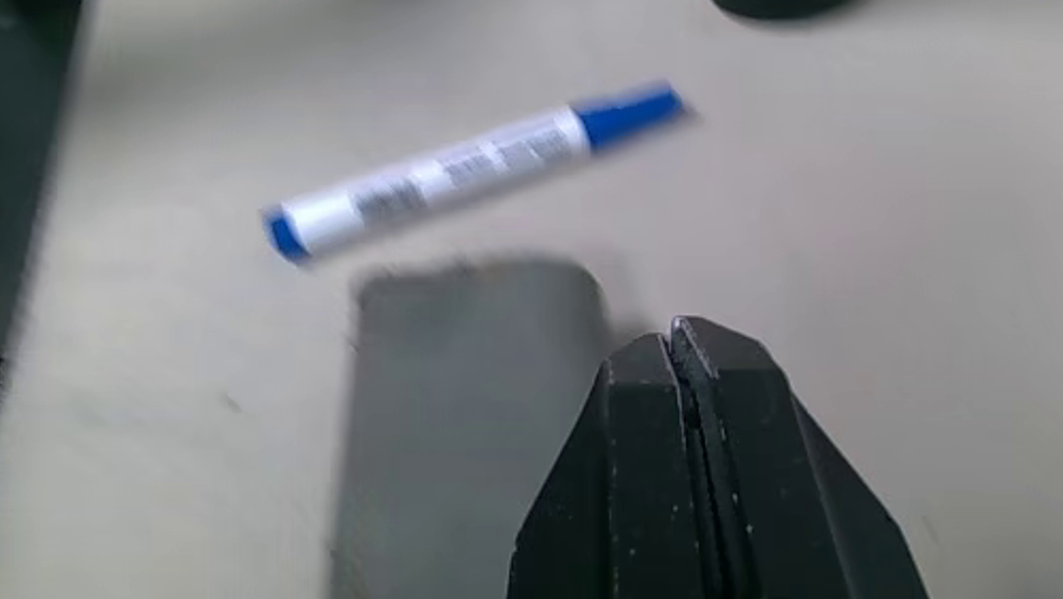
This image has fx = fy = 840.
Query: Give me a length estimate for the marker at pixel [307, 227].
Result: 124 mm
